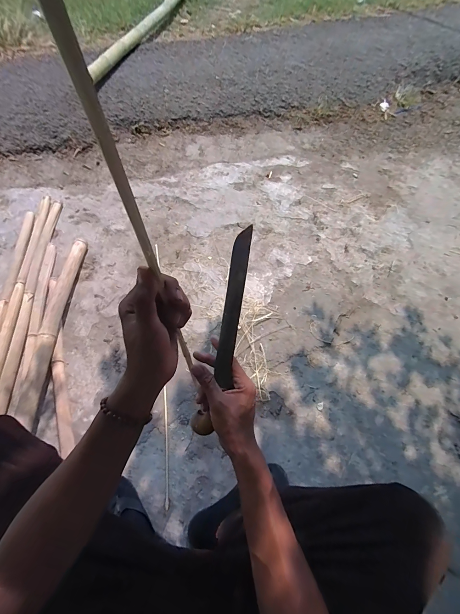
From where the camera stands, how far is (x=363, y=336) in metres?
1.054

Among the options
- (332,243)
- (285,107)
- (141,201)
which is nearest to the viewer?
(332,243)

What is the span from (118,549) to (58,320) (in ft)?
2.580

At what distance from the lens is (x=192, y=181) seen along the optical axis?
5.125 feet

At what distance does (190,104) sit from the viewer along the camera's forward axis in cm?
186.4

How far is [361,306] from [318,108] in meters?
1.584

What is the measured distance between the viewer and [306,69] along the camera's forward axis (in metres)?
2.137

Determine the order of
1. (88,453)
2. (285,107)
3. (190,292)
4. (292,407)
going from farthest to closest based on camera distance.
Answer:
(285,107), (190,292), (292,407), (88,453)

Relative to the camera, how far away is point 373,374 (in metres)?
0.969

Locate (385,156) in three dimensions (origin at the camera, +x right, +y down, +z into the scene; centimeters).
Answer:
(93.2, -89.7, 173.4)

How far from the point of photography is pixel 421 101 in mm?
2106

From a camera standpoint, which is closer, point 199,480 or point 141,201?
point 199,480

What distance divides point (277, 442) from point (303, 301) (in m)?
0.531

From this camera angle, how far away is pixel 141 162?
166.9 cm

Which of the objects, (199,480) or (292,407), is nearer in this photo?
(199,480)

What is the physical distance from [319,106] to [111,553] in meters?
2.447

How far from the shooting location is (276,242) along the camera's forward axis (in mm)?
1307

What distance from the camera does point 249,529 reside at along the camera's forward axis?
36.7 cm

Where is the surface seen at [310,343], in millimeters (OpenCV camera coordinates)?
(288, 133, 1024)

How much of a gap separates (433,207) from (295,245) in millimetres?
786

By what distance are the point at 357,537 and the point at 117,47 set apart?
2972 millimetres

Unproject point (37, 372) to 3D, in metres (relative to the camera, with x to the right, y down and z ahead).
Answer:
(-0.580, 0.200, 0.867)

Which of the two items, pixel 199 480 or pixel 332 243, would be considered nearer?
pixel 199 480
